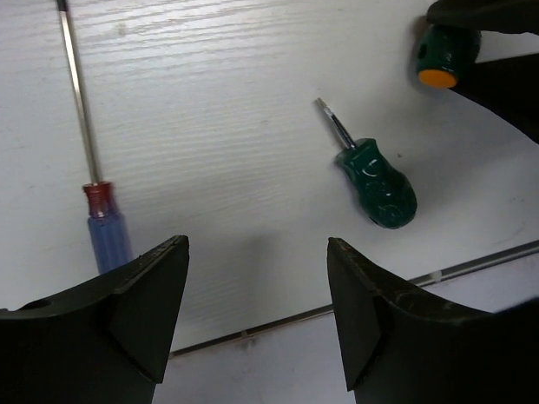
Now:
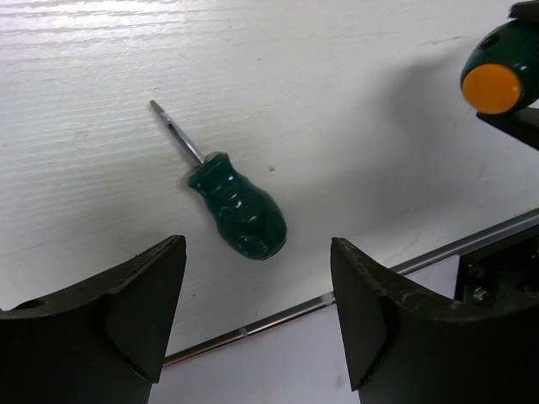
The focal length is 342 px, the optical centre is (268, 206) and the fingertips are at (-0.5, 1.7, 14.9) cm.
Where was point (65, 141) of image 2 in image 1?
[253, 128]
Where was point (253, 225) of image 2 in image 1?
[391, 198]
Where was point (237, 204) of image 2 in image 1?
[382, 181]
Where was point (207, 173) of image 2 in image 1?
[356, 155]
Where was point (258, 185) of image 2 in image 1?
[396, 168]
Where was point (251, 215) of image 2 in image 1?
[387, 191]
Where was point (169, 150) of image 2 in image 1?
[326, 137]
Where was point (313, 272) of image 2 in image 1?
[435, 244]
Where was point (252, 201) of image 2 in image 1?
[389, 180]
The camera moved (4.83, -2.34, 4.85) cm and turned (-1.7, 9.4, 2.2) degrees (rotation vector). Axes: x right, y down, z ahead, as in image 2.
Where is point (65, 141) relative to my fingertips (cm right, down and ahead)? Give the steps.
Same point in image 1: (253, 128)
Lens distortion: small
Corrected for the turn = (253, 128) rotated by (1.7, -9.4, -2.2) degrees = (192, 117)
Parallax in x = 192 - 65 = 127 px
Pixels from centre = 192 - 268 = -76 px
Depth = (focal length * move right - pixels from centre * move ahead) / parallax = (342 * 4.83 - (-76) * 4.85) / 127 = (1651.86 - (-368.6)) / 127 = 2020.46 / 127 = 15.9 cm
Right of the camera ≈ -9.6 cm
Down from the camera ≈ -3.1 cm
From the fingertips = (right, down, depth) - fingertips = (-9.6, -3.1, 15.9) - (-0.5, 1.7, 14.9) = (-9.1, -4.8, 1.0) cm
If I closed now, would that point be between the fingertips? no
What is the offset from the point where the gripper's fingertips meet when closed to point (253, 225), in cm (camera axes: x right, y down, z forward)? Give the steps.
Same point in image 1: (391, 198)
Lens distortion: small
Corrected for the turn = (391, 198) rotated by (1.7, -9.4, -2.2) degrees = (330, 185)
Parallax in x = 330 - 253 = 77 px
Pixels from centre = 330 - 268 = 62 px
Depth = (focal length * move right - pixels from centre * move ahead) / parallax = (342 * 4.83 - 62 * 4.85) / 77 = (1651.86 - 300.7) / 77 = 1351.16 / 77 = 17.5 cm
Right of the camera = (x - centre x) * depth / focal length = (253 - 268) * 17.5 / 342 = -0.8 cm
Down from the camera = (y - centre y) * depth / focal length = (225 - 206) * 17.5 / 342 = 1.0 cm
From the fingertips = (right, down, depth) - fingertips = (-0.8, 1.0, 17.5) - (-0.5, 1.7, 14.9) = (-0.3, -0.7, 2.6) cm
If I closed now, would that point be between the fingertips? no
